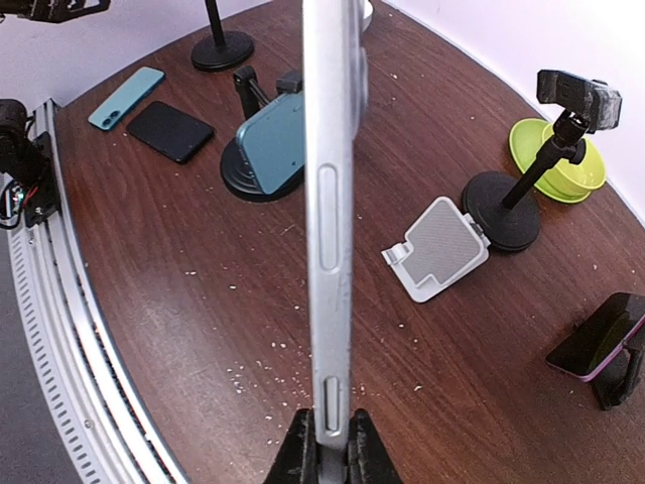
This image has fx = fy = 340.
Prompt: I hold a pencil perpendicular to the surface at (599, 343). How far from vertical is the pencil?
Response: approx. 67 degrees

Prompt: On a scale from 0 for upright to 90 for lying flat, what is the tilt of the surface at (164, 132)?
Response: approx. 90 degrees

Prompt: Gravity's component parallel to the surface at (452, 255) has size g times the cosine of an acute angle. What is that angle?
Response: approx. 24 degrees

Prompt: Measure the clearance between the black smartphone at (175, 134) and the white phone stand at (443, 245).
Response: approx. 0.27 m

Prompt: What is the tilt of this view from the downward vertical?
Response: approx. 24 degrees

